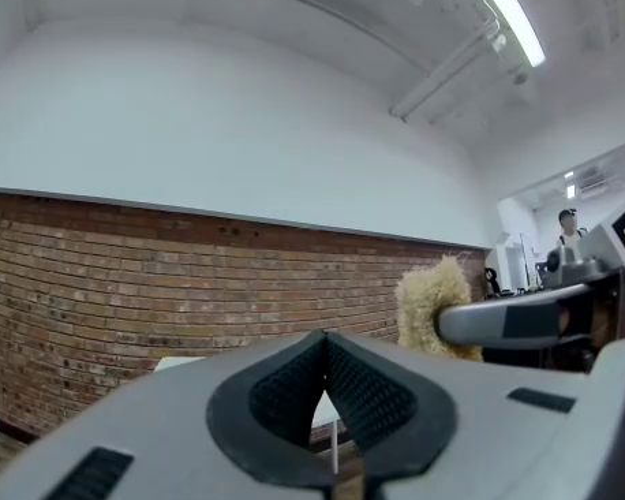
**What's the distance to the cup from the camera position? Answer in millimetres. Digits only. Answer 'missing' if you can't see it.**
missing

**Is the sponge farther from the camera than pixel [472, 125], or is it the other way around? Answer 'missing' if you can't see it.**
pixel [472, 125]

